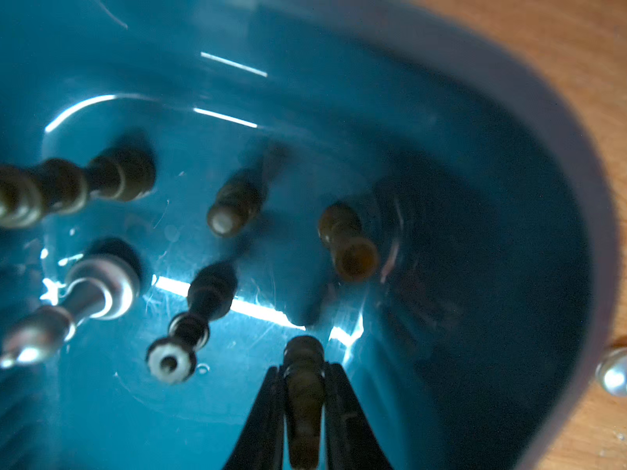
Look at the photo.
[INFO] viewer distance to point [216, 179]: 0.10 m
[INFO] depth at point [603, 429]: 0.16 m
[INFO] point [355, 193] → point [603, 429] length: 0.20 m
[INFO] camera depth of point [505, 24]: 0.09 m
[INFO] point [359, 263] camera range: 0.08 m
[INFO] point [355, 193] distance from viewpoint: 0.10 m
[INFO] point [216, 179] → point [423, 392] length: 0.10 m
